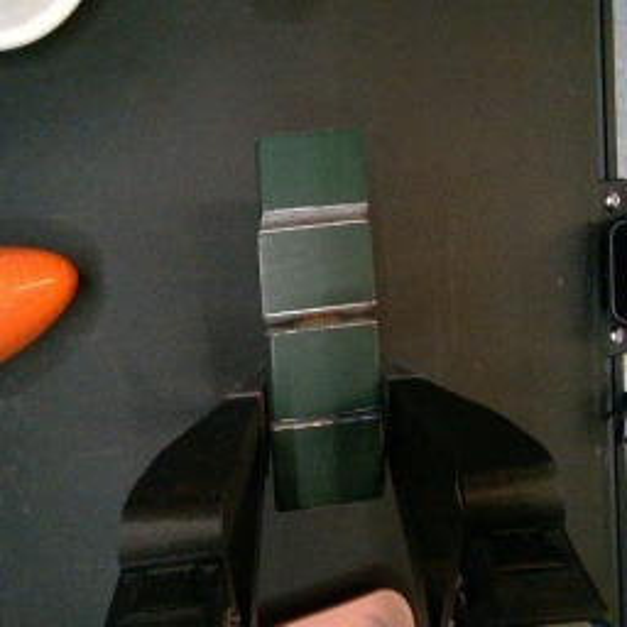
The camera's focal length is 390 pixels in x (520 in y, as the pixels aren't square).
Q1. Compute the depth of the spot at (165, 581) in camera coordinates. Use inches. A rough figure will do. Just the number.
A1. 3

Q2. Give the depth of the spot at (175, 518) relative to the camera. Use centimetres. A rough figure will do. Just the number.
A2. 7

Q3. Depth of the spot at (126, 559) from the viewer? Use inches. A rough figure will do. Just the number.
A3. 3

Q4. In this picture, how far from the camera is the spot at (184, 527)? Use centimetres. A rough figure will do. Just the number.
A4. 7

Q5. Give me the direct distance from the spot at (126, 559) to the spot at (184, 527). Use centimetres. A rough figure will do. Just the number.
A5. 1

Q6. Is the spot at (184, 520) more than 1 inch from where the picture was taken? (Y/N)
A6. Y

